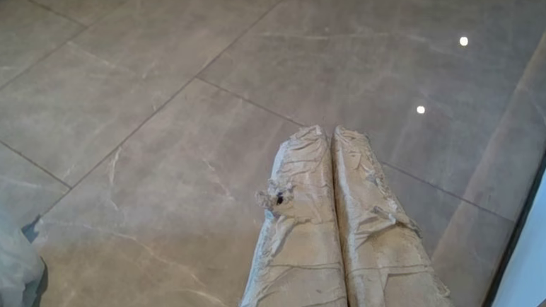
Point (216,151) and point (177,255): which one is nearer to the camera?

point (177,255)

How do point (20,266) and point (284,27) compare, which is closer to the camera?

point (20,266)

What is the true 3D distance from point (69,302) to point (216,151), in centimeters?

41cm

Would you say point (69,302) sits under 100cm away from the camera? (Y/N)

Y

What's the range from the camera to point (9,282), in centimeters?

75cm

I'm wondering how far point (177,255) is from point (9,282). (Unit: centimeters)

27cm

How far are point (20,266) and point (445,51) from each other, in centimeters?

108cm

